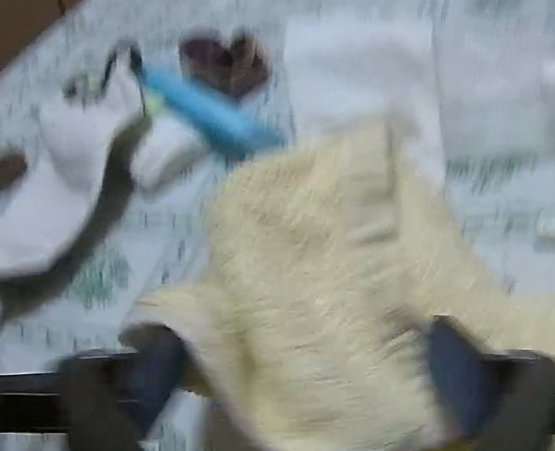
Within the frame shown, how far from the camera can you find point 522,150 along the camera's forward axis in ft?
0.890

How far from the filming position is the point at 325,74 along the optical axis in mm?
290

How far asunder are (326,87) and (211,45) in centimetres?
14.5

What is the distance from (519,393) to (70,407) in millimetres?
71

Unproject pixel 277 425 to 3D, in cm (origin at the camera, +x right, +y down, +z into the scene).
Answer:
(0.0, 5.3, 15.0)

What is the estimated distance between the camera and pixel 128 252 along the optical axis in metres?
0.323

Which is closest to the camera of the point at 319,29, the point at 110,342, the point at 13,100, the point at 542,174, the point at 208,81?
the point at 542,174

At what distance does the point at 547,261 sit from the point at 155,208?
22.0 centimetres

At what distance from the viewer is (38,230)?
36.9 centimetres

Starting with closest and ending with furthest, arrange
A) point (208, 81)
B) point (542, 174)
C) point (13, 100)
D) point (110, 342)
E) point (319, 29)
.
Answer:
point (542, 174)
point (110, 342)
point (319, 29)
point (208, 81)
point (13, 100)

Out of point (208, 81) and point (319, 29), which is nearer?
point (319, 29)

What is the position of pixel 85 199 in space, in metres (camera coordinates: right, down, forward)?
(-0.117, -0.015, 0.344)

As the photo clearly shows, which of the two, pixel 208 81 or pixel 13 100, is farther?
pixel 13 100

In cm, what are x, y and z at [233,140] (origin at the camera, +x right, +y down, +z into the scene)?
(-2.4, -4.7, 32.5)

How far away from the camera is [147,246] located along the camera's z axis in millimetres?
320

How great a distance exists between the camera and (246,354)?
15.5 centimetres

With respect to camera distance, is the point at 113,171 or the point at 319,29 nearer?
the point at 319,29

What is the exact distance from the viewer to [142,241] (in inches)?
12.79

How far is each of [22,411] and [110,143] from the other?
0.265 meters

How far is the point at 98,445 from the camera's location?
7.6 centimetres

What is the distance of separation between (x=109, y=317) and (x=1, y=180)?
0.711ft

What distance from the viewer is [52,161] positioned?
37.4 centimetres

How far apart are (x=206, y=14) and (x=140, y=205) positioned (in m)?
0.264
